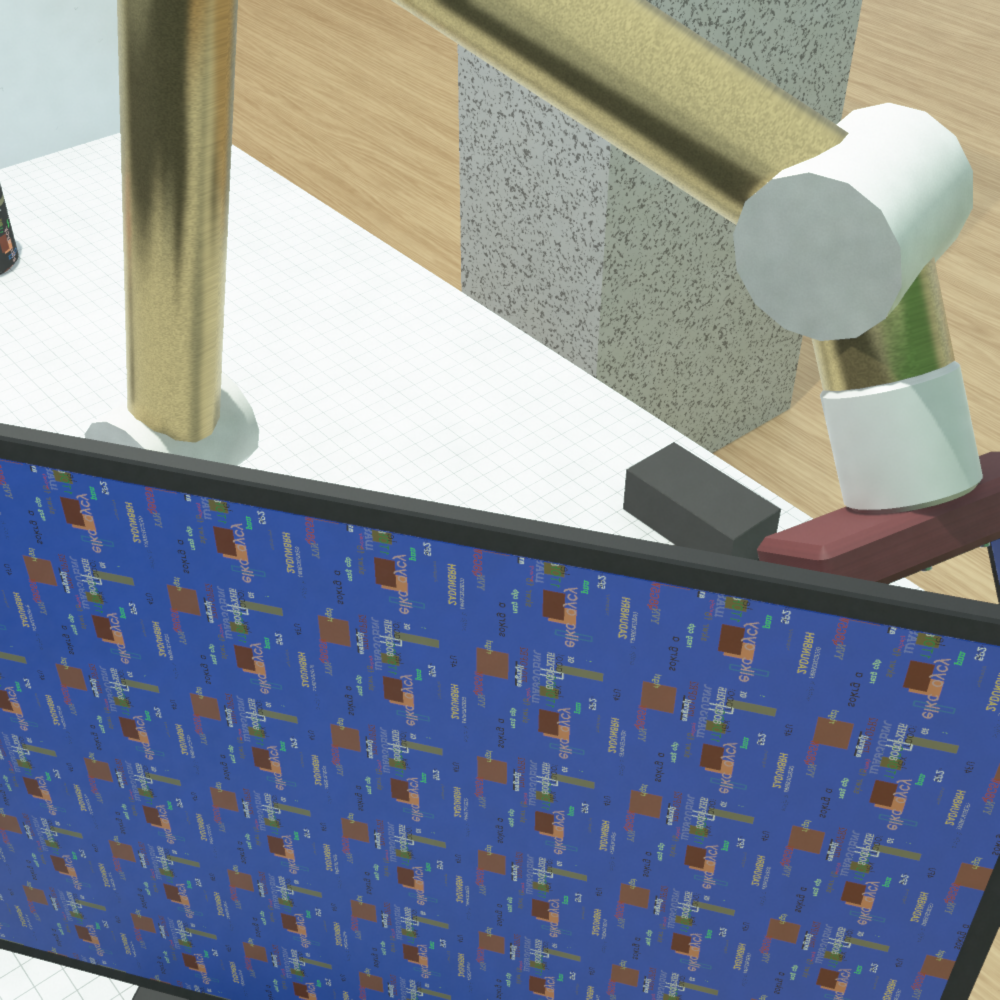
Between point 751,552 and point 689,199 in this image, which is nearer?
point 751,552

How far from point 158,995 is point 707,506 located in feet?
1.616

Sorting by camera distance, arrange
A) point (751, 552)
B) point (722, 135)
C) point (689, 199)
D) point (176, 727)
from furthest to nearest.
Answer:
point (689, 199), point (751, 552), point (722, 135), point (176, 727)

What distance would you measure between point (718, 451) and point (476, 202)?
653 millimetres

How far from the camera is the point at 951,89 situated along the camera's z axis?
366.5 centimetres

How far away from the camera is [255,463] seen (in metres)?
1.071

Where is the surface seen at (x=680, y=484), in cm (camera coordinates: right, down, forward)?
(13.3, -1.1, 99.1)

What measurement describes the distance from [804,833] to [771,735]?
4.7 centimetres

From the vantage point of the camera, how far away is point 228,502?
41.7 centimetres

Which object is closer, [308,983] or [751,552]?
[308,983]

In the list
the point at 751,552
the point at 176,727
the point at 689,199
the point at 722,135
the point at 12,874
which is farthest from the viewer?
the point at 689,199

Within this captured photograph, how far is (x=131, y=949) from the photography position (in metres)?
0.621

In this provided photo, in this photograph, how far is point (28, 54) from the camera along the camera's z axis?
1.417 m

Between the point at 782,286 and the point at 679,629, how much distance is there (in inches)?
9.46

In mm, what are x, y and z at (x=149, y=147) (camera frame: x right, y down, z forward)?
(-182, -183, 700)

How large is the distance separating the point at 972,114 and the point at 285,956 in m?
3.462

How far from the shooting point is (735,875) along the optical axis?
467 mm

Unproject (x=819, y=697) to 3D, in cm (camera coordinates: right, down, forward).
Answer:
(9.5, 5.9, 40.2)

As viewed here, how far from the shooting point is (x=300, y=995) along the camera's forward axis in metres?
0.605

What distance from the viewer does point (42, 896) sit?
0.612 meters

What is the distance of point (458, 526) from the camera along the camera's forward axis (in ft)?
1.307

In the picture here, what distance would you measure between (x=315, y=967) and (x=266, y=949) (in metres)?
0.023
